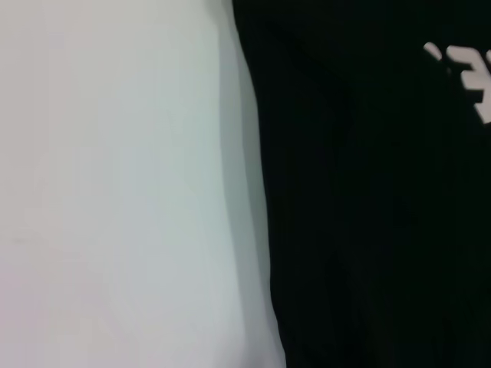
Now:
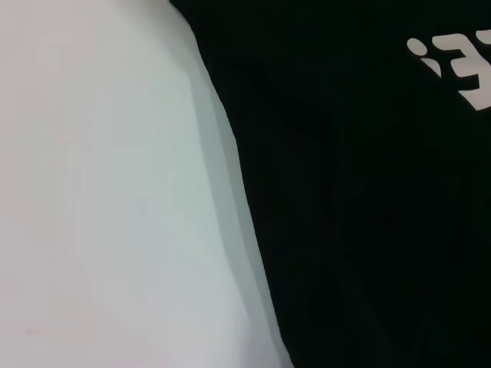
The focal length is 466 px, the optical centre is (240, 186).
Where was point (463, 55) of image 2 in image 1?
[474, 69]
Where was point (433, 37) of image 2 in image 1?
[449, 46]
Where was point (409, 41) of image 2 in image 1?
[427, 43]
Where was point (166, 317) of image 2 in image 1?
[158, 255]
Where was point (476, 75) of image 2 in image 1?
[482, 90]
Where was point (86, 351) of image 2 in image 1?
[75, 271]
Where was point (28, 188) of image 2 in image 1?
[43, 101]
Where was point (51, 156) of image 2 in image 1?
[71, 75]
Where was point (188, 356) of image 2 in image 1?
[173, 296]
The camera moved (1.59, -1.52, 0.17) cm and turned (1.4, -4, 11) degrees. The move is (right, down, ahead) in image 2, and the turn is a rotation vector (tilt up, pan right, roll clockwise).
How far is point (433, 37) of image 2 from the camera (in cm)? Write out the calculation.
In image 1: (449, 46)
Lens distortion: small
Without the rotation = (449, 46) rotated by (-1.4, 4, -11) degrees = (457, 13)
Disparity in x = 457 - 433 = 24 px
Pixels from centre = 457 - 240 = 217 px
Depth = (focal length * move right - pixels from centre * move ahead) / disparity = (466 * 1.59 - 217 * 0.17) / 24 = (740.94 - 36.89) / 24 = 704.05 / 24 = 29.3 cm
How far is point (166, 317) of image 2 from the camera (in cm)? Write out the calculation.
In image 1: (158, 255)
Lens distortion: small
Without the rotation = (158, 255) rotated by (-1.4, 4, -11) degrees = (206, 277)
Disparity in x = 206 - 166 = 40 px
Pixels from centre = 206 - 240 = -34 px
Depth = (focal length * move right - pixels from centre * move ahead) / disparity = (466 * 1.59 - (-34) * 0.17) / 40 = (740.94 - (-5.78)) / 40 = 746.72 / 40 = 18.7 cm
